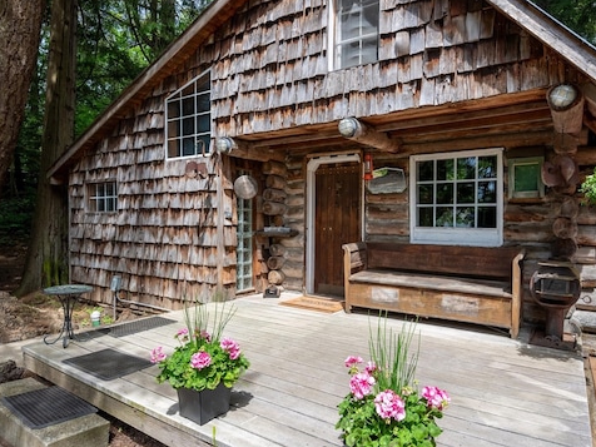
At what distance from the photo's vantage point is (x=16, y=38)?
6.94m

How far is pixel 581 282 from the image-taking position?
3.54 metres

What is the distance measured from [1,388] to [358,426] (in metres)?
3.16

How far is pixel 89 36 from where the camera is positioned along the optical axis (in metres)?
10.6

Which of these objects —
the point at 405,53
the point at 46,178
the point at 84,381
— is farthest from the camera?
the point at 46,178

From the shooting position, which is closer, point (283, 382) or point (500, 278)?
point (283, 382)

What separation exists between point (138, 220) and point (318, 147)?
343 cm

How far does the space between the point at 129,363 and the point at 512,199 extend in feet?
13.9

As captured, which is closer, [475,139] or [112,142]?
[475,139]

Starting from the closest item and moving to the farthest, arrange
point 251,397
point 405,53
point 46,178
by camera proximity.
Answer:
point 251,397 → point 405,53 → point 46,178

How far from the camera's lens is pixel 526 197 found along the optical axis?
4.07m

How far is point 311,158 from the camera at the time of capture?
19.8 feet

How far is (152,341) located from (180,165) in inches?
120

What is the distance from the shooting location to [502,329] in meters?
3.84

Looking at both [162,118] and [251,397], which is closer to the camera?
[251,397]

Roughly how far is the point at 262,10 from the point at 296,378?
4.63 meters

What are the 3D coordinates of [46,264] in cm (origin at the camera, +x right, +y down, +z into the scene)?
(-508, 86, 839)

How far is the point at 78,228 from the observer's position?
325 inches

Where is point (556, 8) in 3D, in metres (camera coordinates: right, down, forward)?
(5.06, -4.21, 7.06)

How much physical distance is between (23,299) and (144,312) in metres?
2.56

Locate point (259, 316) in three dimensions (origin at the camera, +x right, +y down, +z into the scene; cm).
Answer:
(-46, 117, 483)

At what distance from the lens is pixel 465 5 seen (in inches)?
138

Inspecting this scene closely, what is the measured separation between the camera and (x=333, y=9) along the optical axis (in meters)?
4.60
